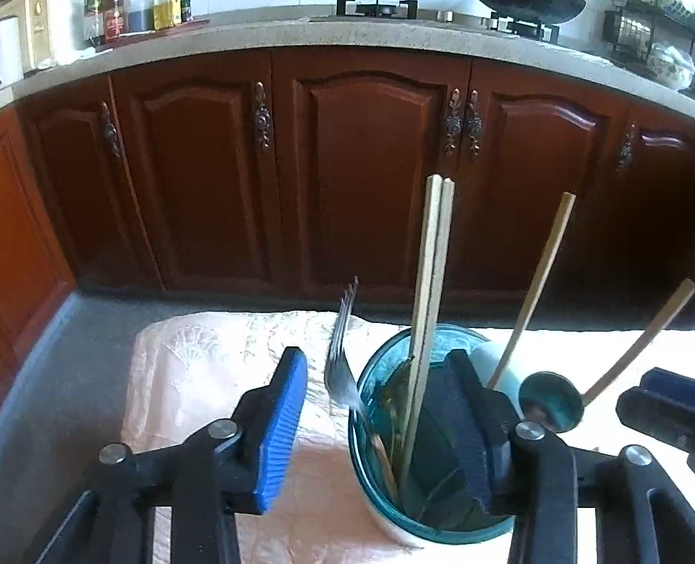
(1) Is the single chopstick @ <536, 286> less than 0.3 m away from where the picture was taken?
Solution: Yes
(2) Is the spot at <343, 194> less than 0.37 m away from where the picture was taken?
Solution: No
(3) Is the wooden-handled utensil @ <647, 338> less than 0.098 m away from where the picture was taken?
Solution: No
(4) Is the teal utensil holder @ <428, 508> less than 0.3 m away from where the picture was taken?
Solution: Yes
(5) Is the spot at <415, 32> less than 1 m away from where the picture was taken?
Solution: Yes
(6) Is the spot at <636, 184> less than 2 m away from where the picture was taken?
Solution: Yes
